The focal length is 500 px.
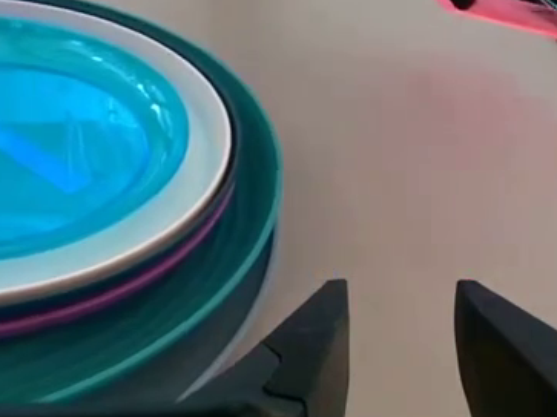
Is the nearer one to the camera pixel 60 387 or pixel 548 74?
pixel 60 387

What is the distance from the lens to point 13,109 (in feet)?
0.809

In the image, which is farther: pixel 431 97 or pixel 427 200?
pixel 431 97

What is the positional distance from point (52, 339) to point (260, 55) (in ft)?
0.889

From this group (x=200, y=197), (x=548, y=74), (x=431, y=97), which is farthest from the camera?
(x=548, y=74)

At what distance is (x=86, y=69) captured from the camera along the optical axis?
0.265 metres

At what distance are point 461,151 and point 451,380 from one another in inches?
7.39

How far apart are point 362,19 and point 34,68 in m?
0.308

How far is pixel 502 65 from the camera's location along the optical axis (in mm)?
468

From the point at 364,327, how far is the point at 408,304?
0.097ft

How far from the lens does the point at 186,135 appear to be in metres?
0.241

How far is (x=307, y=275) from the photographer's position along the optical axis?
0.248 meters

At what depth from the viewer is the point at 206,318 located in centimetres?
20.4

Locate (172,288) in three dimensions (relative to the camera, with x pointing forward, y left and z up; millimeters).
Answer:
(200, 40, -31)

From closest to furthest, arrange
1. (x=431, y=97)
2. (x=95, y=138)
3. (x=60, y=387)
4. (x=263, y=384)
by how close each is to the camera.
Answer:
(x=263, y=384) < (x=60, y=387) < (x=95, y=138) < (x=431, y=97)

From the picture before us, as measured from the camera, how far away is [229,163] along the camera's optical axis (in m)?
0.228

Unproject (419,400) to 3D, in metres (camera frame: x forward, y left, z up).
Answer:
(0.206, -0.061, -0.083)

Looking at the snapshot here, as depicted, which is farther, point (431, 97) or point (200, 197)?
point (431, 97)

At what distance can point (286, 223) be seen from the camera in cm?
27.0

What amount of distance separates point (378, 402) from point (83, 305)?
120 millimetres

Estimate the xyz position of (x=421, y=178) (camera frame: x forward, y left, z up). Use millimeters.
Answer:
(317, -93, 20)

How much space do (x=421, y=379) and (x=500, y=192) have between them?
165 mm

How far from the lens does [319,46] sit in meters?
0.418
